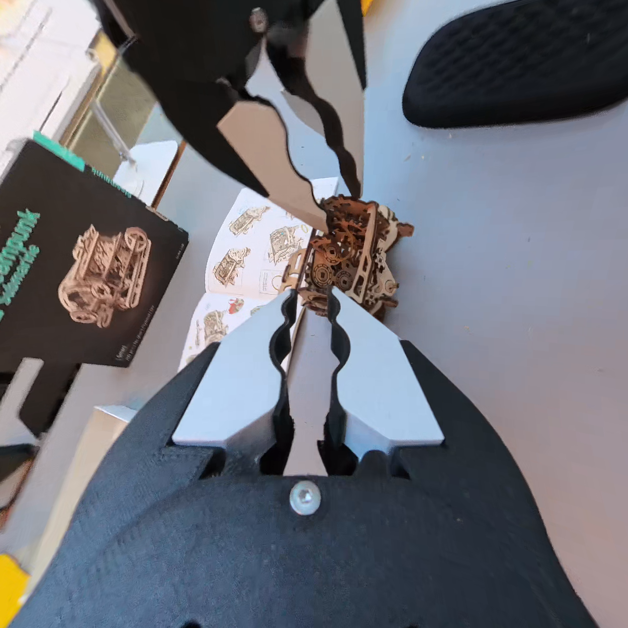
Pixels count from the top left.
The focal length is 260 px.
Prompt: Is the grey table at x=509, y=305 farther from the camera than the black kit box at x=85, y=254?
Response: no

Prompt: Please tell me the depth of the wooden gear model at x=350, y=258 as seen from the camera. Report lengths in centimetres.
Response: 19.3 cm

Prompt: please estimate depth for pixel x=42, y=284
Report lengths in centimetres.
Response: 25.0 cm

Prompt: I'm trying to figure out if pixel x=567, y=379 or pixel x=457, y=159 is closer to the camera. Which?
Response: pixel x=567, y=379

Prompt: Tell me the distance from the viewpoint to pixel x=607, y=191. Report lengths in centimetres.
Response: 18.9 cm

Prompt: is the camera less than 20 cm away from pixel x=107, y=248
Response: no

